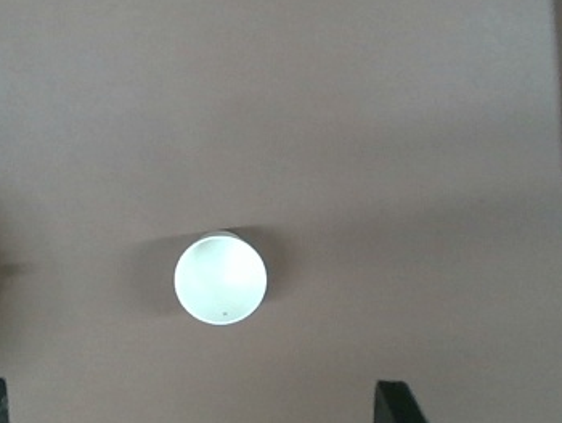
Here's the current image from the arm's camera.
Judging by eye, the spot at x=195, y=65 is 580 mm from the camera.
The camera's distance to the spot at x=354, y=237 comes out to 620 mm.
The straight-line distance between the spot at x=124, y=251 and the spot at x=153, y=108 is 141 mm.
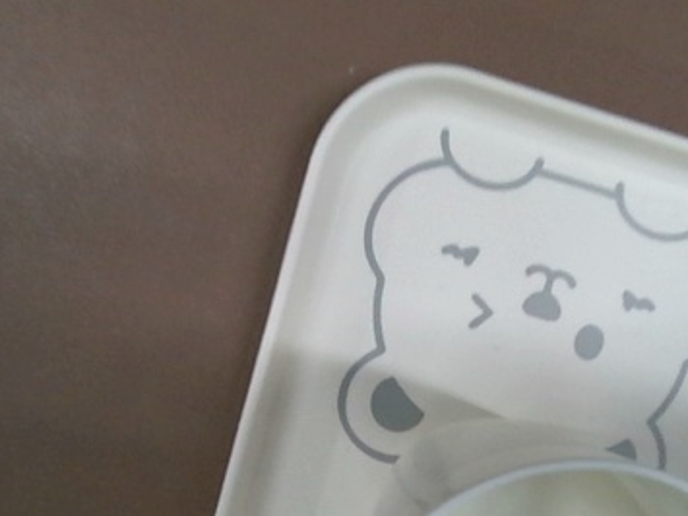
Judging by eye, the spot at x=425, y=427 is 200 mm from the camera.
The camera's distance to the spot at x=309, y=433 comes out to 200 mm.
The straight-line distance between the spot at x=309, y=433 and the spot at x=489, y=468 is 52 mm.
